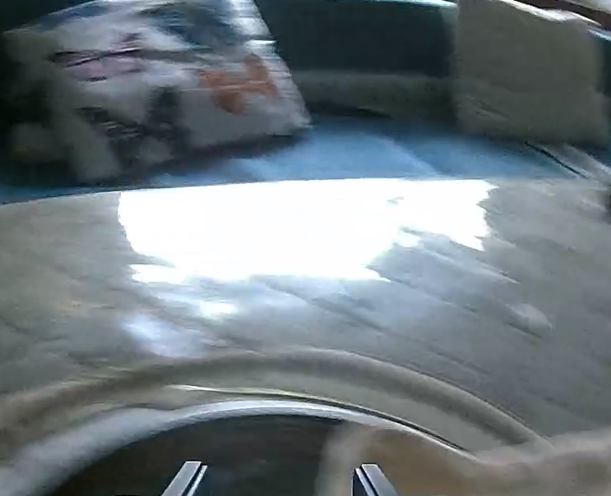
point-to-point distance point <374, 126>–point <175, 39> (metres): 0.6
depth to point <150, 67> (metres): 1.3
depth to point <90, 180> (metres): 1.2
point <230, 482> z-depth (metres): 0.2
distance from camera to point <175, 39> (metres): 1.4
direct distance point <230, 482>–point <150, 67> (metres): 1.3
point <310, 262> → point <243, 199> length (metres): 0.1
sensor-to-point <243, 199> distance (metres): 0.4
